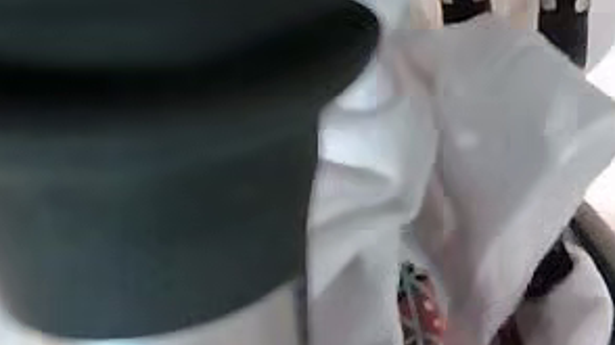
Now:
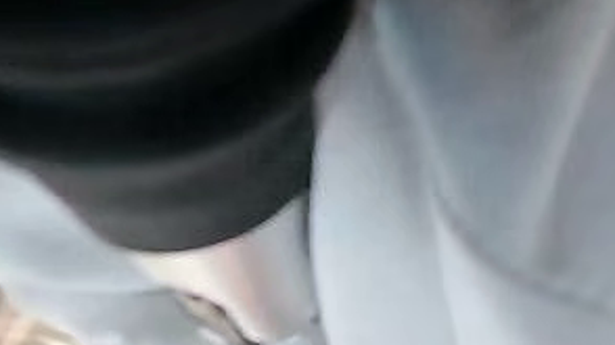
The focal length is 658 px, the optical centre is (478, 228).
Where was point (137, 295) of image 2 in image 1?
out of view
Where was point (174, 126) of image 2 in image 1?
on the gripper
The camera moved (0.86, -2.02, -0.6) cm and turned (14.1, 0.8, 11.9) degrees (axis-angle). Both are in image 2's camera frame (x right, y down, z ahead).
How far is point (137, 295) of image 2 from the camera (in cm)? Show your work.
Match in image 1: out of view, so can't triangulate
Depth by eye ≈ 12.6 cm
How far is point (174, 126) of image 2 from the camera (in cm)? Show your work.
Match in image 1: it moves with the camera, so can't triangulate
Depth by eye ≈ 6.7 cm
